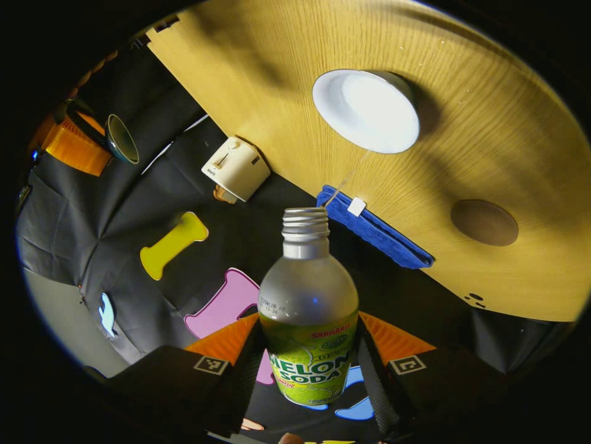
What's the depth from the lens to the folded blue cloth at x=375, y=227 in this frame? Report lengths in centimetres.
44.1 cm
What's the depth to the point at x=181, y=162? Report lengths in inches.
26.2 in
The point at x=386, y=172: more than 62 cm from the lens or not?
no
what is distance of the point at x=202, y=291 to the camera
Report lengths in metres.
0.557 m
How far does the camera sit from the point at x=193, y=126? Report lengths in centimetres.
56.3 cm
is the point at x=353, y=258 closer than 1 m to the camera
yes
